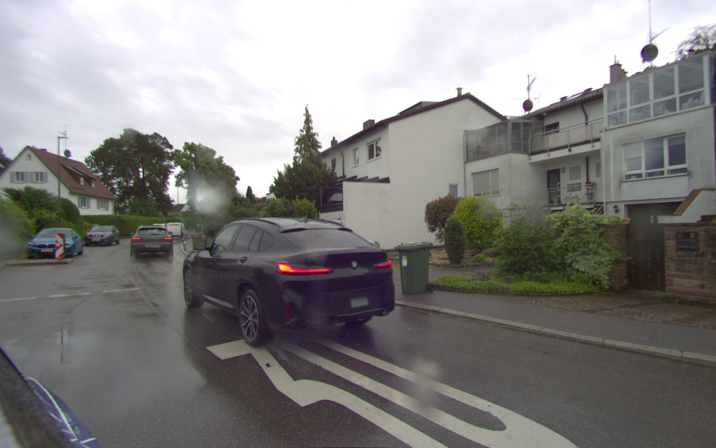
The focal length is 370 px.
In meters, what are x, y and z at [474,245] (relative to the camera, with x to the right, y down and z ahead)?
(4.91, 0.87, 14.93)

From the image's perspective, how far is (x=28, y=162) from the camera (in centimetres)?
4301

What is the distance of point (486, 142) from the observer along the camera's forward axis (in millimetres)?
23215

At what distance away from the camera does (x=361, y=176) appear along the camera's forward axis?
2534cm

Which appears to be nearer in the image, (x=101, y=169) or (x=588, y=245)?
(x=588, y=245)

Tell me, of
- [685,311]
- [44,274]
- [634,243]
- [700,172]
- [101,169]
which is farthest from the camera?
[101,169]

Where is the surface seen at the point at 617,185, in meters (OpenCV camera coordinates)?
(11.63, -1.58, 16.33)

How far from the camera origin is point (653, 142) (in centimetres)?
1544

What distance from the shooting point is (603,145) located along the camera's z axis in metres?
16.8

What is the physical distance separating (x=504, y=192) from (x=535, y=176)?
244 centimetres

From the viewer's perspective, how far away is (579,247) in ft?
28.4

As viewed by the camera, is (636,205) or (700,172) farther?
(636,205)

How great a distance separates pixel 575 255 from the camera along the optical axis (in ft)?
28.1

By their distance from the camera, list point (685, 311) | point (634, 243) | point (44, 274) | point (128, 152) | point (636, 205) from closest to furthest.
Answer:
point (685, 311) → point (634, 243) → point (44, 274) → point (636, 205) → point (128, 152)

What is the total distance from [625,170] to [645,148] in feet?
3.68

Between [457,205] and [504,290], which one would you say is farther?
[457,205]

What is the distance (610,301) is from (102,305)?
10510 millimetres

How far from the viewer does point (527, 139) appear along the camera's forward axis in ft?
78.7

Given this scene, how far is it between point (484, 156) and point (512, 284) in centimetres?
1875

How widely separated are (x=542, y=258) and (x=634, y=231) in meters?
1.90

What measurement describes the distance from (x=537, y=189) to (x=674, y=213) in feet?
34.7

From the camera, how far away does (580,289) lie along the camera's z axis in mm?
7824

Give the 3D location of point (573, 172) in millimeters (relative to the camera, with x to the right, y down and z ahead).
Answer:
(12642, -2782, 21296)
